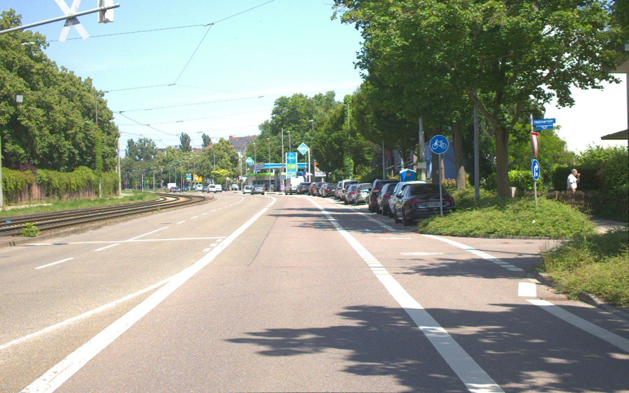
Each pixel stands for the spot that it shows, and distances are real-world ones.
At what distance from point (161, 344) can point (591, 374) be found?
3.99m

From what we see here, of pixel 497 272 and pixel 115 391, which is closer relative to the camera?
pixel 115 391

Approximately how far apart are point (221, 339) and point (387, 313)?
309cm

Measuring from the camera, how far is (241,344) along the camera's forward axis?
10.7 meters

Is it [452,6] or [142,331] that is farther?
[452,6]

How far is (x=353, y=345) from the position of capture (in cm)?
1062

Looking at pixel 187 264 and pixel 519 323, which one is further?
pixel 187 264

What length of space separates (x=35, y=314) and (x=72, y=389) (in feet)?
17.5

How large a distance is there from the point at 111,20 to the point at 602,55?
15.1 m

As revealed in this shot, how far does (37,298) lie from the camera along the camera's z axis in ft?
50.5

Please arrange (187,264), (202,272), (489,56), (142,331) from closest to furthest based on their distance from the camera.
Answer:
(142,331), (202,272), (187,264), (489,56)

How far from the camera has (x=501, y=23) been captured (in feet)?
106

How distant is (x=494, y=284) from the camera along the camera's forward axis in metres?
17.5

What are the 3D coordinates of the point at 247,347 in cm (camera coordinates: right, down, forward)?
(-60, 142, 1031)

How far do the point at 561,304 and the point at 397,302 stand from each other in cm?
215

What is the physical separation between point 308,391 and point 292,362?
53.5 inches

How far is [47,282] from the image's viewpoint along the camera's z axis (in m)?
17.9

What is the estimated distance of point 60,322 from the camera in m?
12.4

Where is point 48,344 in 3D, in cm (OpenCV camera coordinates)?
(-253, 144, 1076)

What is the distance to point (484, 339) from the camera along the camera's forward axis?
1123 cm

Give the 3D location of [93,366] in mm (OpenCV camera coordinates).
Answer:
(-1816, 1437, 9318)

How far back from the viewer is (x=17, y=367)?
928 cm

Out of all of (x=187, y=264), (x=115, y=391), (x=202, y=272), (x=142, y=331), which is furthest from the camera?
(x=187, y=264)
